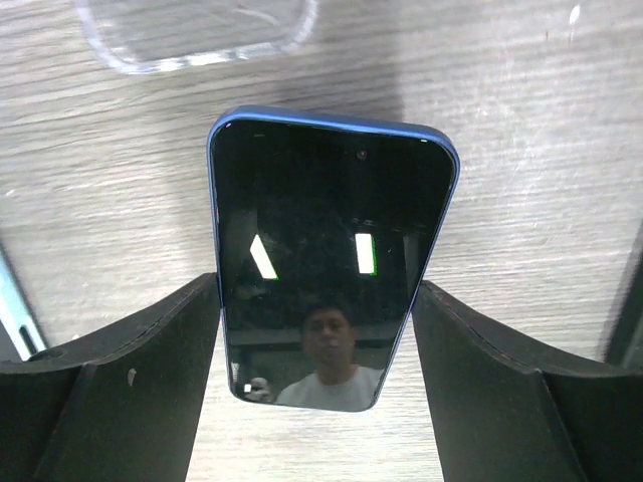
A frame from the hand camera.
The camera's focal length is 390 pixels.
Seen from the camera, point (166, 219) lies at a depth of 16.3 cm.
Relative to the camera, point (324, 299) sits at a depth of 13.9 cm.
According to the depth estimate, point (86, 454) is 6.8 cm from the camera.
